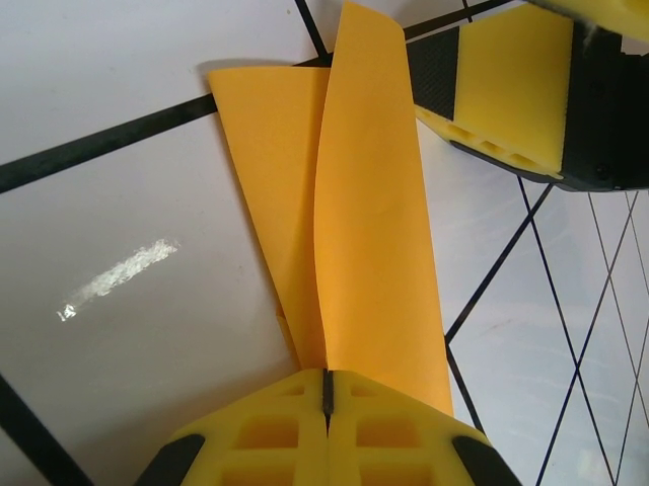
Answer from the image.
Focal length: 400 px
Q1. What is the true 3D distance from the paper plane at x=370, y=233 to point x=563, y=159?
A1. ~2.9 inches

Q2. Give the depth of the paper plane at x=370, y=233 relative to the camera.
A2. ~4.2 inches

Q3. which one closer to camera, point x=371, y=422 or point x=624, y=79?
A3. Point x=371, y=422

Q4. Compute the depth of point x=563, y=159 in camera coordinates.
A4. ~5.1 inches

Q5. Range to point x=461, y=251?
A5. ~6.1 inches

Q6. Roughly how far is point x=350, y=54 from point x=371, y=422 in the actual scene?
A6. ~3.6 inches

